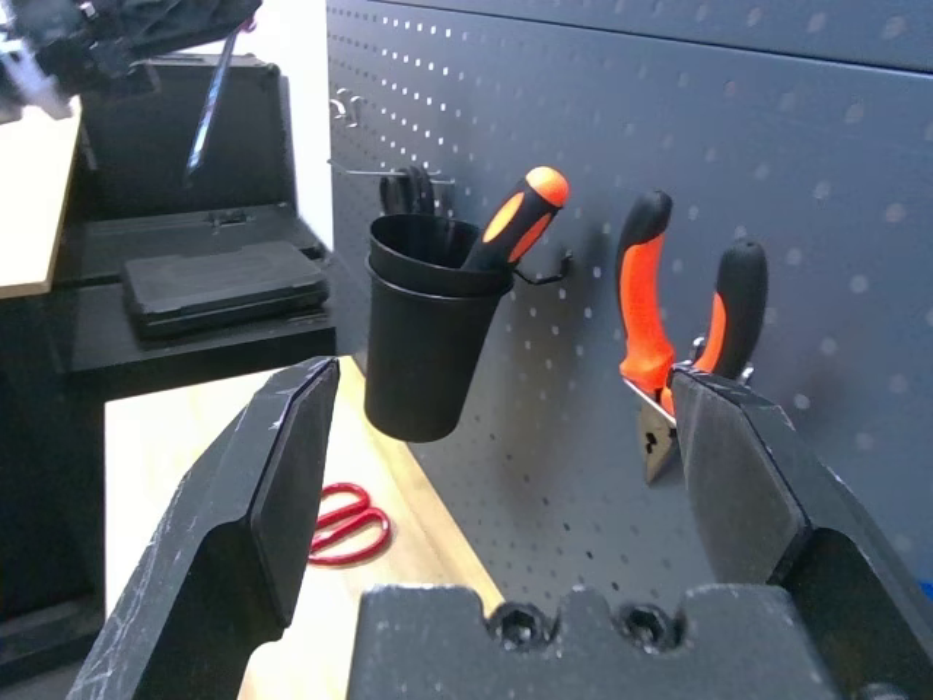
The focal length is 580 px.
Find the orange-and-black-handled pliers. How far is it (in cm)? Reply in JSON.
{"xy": [540, 196], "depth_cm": 27.0}
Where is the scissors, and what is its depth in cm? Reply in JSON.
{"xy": [357, 514], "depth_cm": 54.3}
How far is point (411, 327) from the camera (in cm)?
30.3
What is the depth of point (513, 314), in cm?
39.0
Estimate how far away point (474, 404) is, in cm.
46.7
